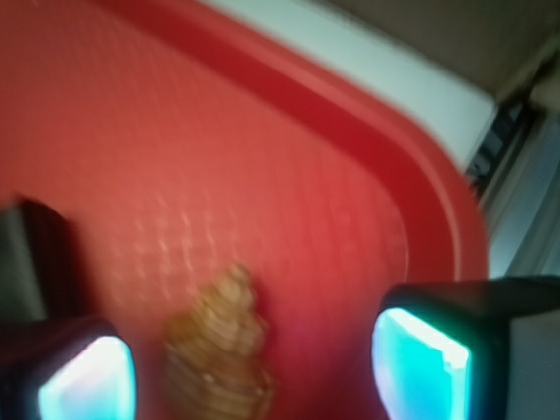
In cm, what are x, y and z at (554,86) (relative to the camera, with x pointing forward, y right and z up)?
(11.7, 10.1, 4.5)

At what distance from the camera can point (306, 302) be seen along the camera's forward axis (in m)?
0.11

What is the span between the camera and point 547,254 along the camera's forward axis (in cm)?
10.6

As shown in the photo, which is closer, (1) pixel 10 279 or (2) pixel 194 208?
(1) pixel 10 279

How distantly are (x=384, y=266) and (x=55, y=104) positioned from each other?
0.472 ft

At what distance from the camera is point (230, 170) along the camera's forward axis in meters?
0.12

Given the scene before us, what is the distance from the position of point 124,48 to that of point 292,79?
7.7 cm

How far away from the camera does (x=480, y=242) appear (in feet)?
0.33

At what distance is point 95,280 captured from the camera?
106 mm

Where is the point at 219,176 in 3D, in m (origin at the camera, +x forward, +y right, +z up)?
(0.120, -0.022, 0.013)

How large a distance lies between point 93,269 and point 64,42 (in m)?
0.10

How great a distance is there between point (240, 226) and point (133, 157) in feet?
0.16

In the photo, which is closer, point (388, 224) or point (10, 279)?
point (10, 279)

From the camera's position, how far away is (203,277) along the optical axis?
10.9 cm

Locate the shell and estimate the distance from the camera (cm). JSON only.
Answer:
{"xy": [219, 364], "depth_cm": 9.4}

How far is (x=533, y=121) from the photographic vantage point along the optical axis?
4.81 inches

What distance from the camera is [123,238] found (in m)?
0.11
